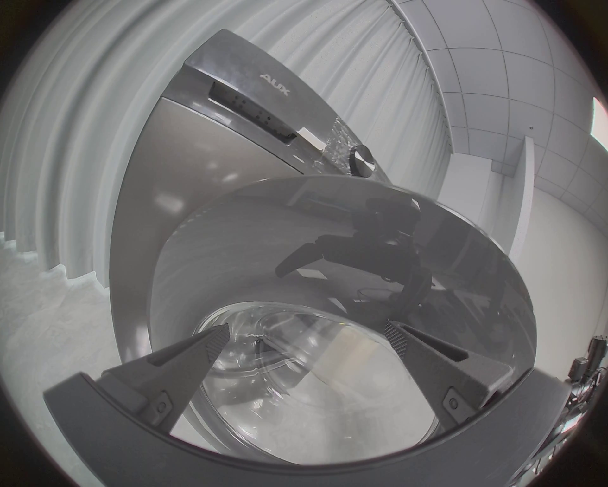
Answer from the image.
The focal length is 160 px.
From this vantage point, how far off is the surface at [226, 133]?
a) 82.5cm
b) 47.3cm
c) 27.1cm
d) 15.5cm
d) 15.5cm

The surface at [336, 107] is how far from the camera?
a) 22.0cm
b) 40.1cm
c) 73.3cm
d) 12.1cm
c) 73.3cm

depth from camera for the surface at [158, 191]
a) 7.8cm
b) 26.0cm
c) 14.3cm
c) 14.3cm

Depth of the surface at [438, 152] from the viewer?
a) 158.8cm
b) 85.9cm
a) 158.8cm

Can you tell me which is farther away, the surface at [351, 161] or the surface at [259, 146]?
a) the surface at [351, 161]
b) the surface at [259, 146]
a) the surface at [351, 161]

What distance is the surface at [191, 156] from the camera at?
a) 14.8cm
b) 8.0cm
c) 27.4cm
a) 14.8cm

